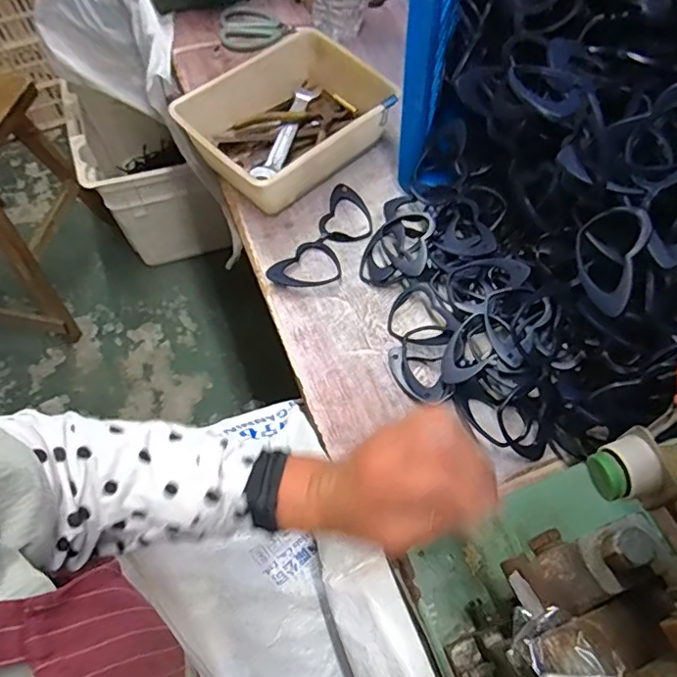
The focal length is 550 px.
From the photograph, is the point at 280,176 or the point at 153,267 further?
the point at 153,267

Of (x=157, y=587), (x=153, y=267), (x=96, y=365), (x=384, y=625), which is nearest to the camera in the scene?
(x=384, y=625)

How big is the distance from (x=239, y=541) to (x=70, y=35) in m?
1.099

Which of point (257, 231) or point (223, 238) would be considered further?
point (223, 238)

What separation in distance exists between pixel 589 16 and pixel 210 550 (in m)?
0.550

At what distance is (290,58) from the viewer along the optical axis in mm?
657

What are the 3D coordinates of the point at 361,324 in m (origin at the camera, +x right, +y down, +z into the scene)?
(0.024, -0.011, 0.539)

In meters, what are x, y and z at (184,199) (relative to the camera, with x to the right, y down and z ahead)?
(-0.349, -0.312, 1.309)

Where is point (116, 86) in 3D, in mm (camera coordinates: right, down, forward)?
(-458, -517, 1211)

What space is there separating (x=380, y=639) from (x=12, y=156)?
175.2 cm

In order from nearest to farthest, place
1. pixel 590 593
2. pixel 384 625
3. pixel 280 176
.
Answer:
pixel 590 593 < pixel 384 625 < pixel 280 176

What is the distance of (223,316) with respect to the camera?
4.572ft

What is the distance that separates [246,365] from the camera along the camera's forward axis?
4.331 feet

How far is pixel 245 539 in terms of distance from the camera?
49.6 centimetres

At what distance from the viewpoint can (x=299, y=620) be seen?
18.96 inches

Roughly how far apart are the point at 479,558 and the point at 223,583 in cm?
22.6

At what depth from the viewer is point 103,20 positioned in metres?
1.088

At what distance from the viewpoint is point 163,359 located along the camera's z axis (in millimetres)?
1350

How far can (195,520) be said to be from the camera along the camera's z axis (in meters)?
0.337

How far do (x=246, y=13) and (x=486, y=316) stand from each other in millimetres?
567

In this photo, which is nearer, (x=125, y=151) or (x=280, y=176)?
(x=280, y=176)

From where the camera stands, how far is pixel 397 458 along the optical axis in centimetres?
30.0

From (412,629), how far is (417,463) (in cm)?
18.1
